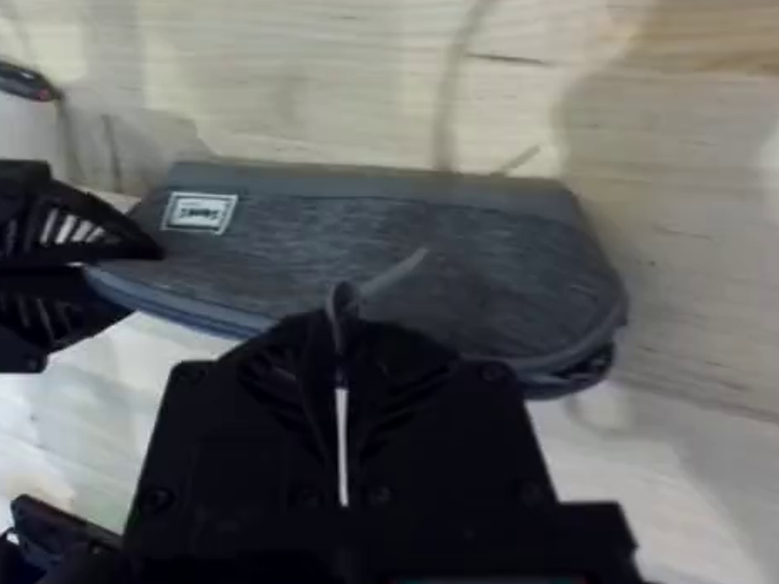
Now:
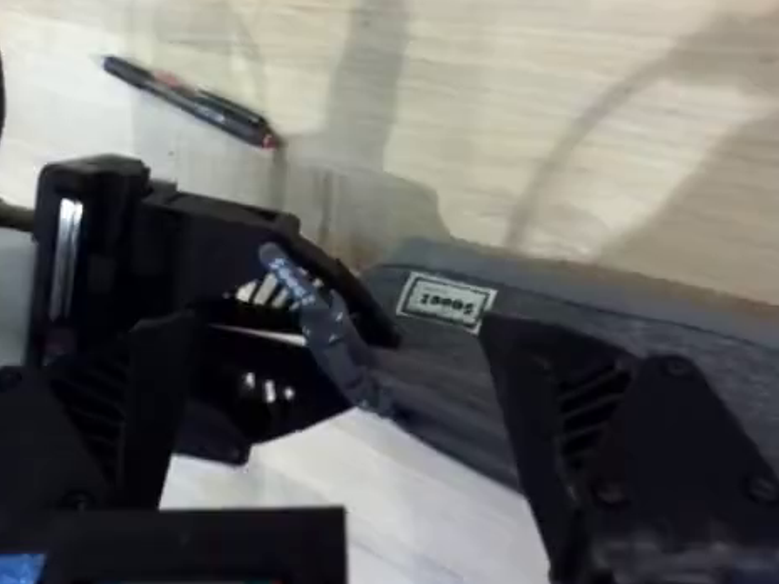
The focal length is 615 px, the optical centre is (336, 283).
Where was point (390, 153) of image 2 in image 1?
[149, 89]
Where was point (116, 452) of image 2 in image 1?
on the gripper
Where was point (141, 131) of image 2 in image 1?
out of view
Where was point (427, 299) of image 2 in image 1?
[185, 213]
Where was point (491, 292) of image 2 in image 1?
[232, 198]
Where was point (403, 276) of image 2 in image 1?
[167, 196]
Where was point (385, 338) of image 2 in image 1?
[149, 252]
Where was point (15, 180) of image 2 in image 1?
out of view
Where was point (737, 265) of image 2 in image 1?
[421, 140]
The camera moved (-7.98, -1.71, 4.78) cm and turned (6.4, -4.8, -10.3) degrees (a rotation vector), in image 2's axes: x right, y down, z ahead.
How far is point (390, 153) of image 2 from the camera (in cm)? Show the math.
In image 1: (149, 89)
Lens distortion: small
Without the rotation = (149, 89) rotated by (-6.4, 4.8, 10.3) degrees = (238, 141)
Disparity in x = 238 - 390 = -152 px
Pixels from centre = 238 - 336 = -98 px
Depth = (focal length × move right - pixels from centre × move ahead) / disparity = (615 × (-7.98) - (-98) × 4.78) / (-152) = (-4907.7 - (-468.44)) / (-152) = -4439.26 / (-152) = 29.2 cm
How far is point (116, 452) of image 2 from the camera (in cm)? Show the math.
In image 1: it moves with the camera, so can't triangulate
Depth by eye ≈ 13.0 cm
